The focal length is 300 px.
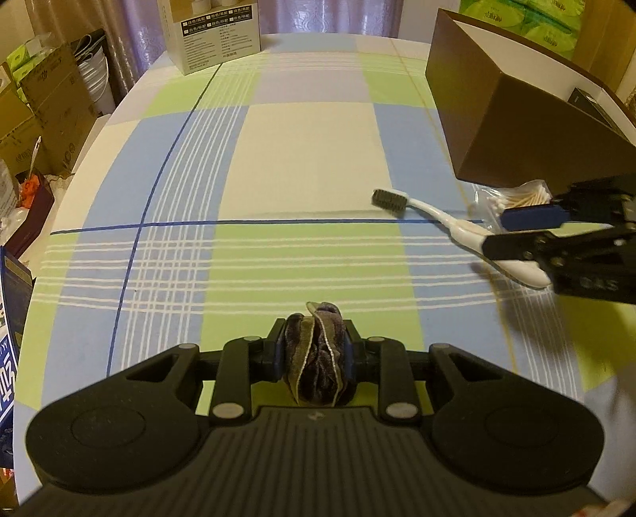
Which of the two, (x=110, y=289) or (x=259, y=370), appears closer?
(x=259, y=370)

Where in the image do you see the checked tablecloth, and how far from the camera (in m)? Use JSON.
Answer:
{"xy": [301, 158], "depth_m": 0.262}

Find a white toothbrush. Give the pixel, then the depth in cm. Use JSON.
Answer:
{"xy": [433, 210], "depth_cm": 22.4}

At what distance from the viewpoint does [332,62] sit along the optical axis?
0.38 metres

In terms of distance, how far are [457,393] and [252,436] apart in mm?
50

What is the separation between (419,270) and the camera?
208mm

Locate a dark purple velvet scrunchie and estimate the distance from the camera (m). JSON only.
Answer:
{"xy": [318, 358], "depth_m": 0.119}

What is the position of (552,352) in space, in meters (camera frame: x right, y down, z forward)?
(0.188, 0.078, 0.169)

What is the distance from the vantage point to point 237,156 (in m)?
0.26

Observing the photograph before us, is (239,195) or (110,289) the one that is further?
(239,195)

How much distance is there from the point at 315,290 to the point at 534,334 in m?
0.17

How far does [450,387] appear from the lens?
0.223 ft

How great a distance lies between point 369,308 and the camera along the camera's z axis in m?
0.19

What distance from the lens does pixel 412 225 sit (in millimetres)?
228

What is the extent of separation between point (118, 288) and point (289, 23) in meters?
1.36

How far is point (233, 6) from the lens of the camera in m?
0.30

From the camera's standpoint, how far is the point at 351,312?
7.52 inches

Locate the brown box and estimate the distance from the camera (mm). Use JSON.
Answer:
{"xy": [496, 119], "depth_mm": 187}

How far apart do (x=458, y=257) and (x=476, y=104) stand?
0.13 metres

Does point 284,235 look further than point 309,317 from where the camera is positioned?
Yes

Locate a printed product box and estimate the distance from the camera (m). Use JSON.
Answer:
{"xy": [218, 35], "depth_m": 0.333}

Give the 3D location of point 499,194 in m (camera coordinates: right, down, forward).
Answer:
(0.160, -0.052, 0.219)
